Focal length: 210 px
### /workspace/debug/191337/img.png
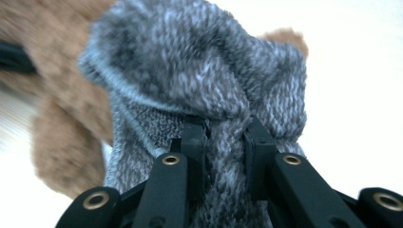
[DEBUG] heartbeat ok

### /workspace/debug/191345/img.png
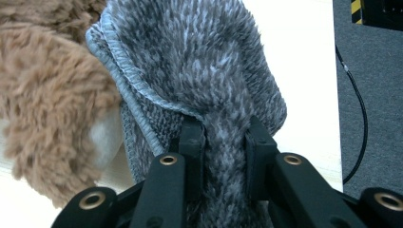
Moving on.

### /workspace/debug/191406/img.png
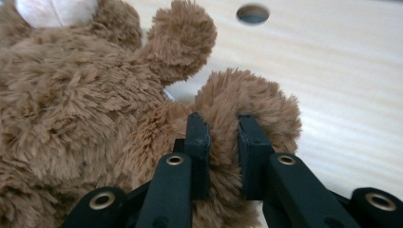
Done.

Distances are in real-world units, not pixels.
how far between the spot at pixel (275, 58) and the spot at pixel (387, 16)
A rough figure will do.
173 millimeters.
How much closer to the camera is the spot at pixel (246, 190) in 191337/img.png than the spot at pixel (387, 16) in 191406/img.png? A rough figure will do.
200 millimeters.
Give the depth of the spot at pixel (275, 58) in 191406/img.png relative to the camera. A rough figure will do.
268 millimeters.
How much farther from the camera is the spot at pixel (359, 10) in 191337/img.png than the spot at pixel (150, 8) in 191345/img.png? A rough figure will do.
220 millimeters.
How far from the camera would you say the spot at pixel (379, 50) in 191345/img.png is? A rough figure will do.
1075 millimeters.
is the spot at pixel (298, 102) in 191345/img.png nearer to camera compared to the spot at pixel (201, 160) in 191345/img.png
No.
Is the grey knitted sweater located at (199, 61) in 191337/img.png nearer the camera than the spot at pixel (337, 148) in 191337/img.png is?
Yes.
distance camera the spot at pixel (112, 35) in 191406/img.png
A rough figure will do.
188 millimeters.
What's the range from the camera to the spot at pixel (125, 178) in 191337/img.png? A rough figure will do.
97 millimeters.
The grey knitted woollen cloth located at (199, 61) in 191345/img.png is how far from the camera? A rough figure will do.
83 millimeters.
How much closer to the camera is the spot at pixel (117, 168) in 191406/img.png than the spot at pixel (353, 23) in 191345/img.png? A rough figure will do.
1045 millimeters.
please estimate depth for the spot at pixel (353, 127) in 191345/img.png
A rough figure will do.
904 millimeters.
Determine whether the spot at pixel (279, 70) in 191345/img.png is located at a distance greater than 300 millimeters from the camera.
No.
